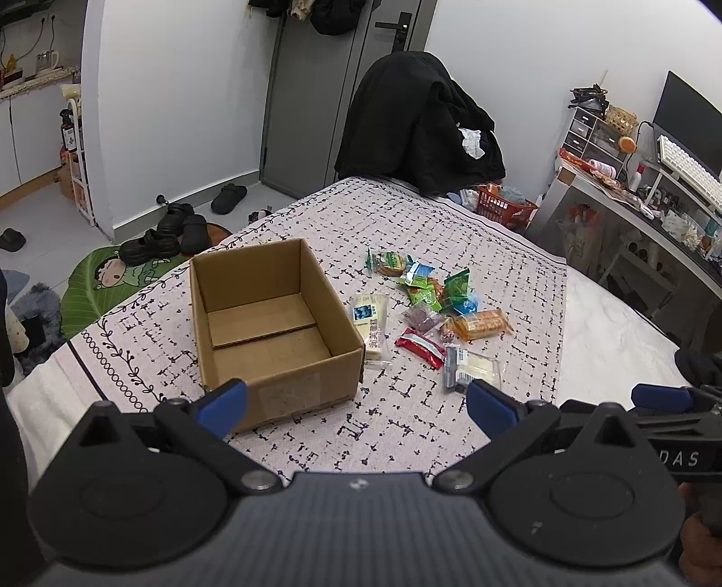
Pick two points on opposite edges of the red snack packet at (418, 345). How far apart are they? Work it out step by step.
Physical size ≈ 6.6 cm
Edge pixels: (401, 335), (443, 361)
Size in the image = sqrt((443 - 401)^2 + (361 - 335)^2) = 49 px
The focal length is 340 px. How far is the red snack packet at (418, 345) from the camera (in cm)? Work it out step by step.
Distance from the camera = focal length * physical size / size in the image = 340 * 6.6 / 49 = 45.8 cm
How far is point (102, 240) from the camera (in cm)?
114.5
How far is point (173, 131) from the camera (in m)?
1.144
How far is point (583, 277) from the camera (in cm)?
69.7
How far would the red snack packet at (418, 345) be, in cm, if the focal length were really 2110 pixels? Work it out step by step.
Distance from the camera = focal length * physical size / size in the image = 2110 * 6.6 / 49 = 284.2 cm
